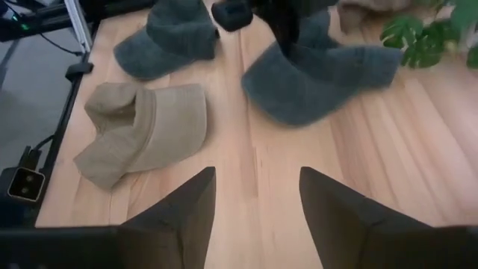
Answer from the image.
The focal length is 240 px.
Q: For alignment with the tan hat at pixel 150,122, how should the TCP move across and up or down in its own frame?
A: left 5.3 inches, down 1.8 inches
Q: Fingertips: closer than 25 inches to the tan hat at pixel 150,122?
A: yes
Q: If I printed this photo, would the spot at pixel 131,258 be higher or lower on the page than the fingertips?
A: lower
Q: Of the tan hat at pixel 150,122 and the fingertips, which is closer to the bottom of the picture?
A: the fingertips
